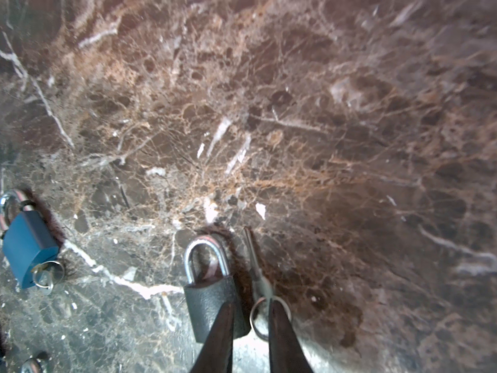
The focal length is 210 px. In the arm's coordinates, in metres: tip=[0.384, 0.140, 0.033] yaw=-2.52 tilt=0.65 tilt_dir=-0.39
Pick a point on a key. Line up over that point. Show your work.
Key: at (252, 255)
Going straight down, the gripper lands at: (258, 297)
Error right in the image ~ -0.003 m
Error up in the image ~ 0.020 m
Image right, in the arm's axes = (cos(yaw), sin(yaw)) = (cos(-2.52), sin(-2.52)) = (-0.813, -0.582)
Image up, in the arm's axes = (-sin(yaw), cos(yaw)) = (0.582, -0.813)
Move = error right * image right + error up * image up = -0.003 * (-0.813, -0.582) + 0.020 * (0.582, -0.813) = (0.014, -0.015) m
New position = tip + move = (0.384, 0.140) + (0.014, -0.015) = (0.398, 0.125) m
Length of the move = sqrt(0.014**2 + (-0.015)**2) = 0.021 m
Lined up before the move (within 0.02 m)? 0.021 >= 0.02, so no
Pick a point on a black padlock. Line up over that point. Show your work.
Black padlock: at (211, 297)
Going straight down, the gripper lands at: (258, 297)
Error right in the image ~ -0.020 m
Error up in the image ~ 0.002 m
Image right, in the arm's axes = (cos(yaw), sin(yaw)) = (cos(-2.52), sin(-2.52)) = (-0.813, -0.582)
Image up, in the arm's axes = (-sin(yaw), cos(yaw)) = (0.582, -0.813)
Move = error right * image right + error up * image up = -0.020 * (-0.813, -0.582) + 0.002 * (0.582, -0.813) = (0.017, 0.010) m
New position = tip + move = (0.384, 0.140) + (0.017, 0.010) = (0.401, 0.150) m
Length of the move = sqrt(0.017**2 + 0.010**2) = 0.01972 m
Lined up before the move (within 0.02 m)? 0.01972 < 0.02, so yes
